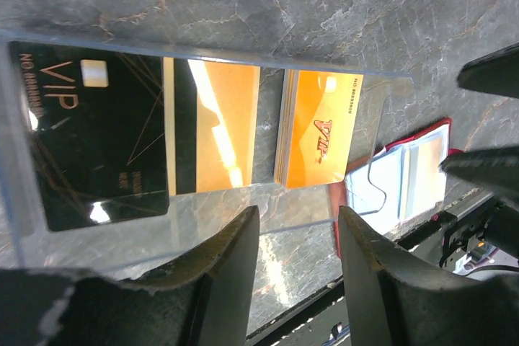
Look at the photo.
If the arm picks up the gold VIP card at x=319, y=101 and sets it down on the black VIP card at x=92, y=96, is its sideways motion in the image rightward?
No.

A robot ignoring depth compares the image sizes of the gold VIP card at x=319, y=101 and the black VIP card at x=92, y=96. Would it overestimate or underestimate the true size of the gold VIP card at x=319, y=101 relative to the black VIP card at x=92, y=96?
Underestimate.

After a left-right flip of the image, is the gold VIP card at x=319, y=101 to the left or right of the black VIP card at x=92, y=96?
Left.

